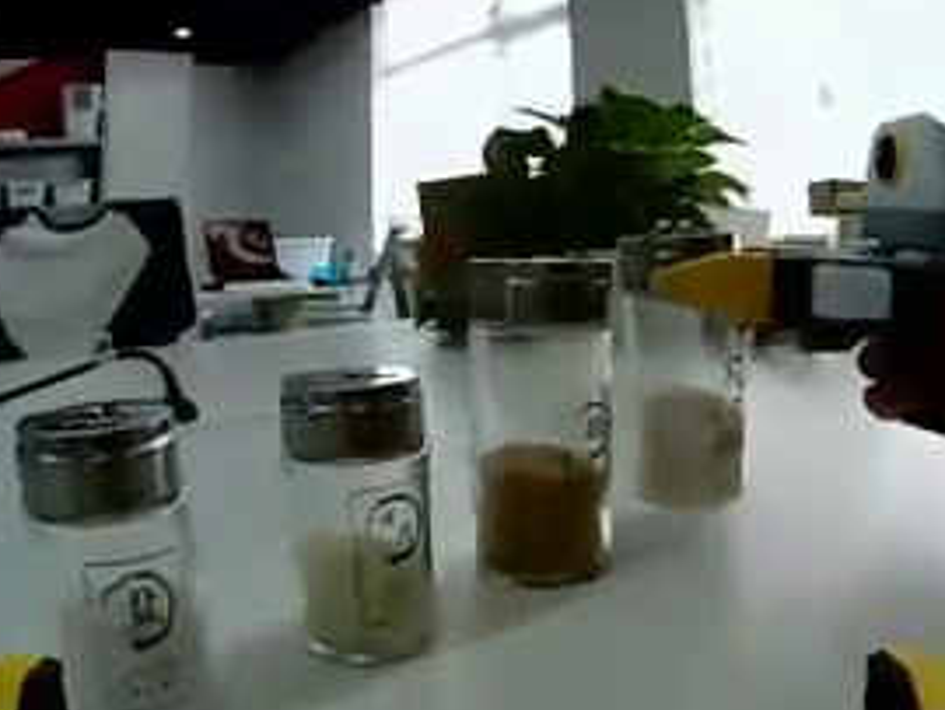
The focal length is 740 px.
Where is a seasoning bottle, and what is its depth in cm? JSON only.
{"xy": [358, 466], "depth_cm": 20.8}
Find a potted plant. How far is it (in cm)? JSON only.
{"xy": [614, 169], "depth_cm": 95.0}
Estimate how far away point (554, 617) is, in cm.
24.3
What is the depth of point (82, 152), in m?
4.39
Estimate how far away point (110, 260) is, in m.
1.13
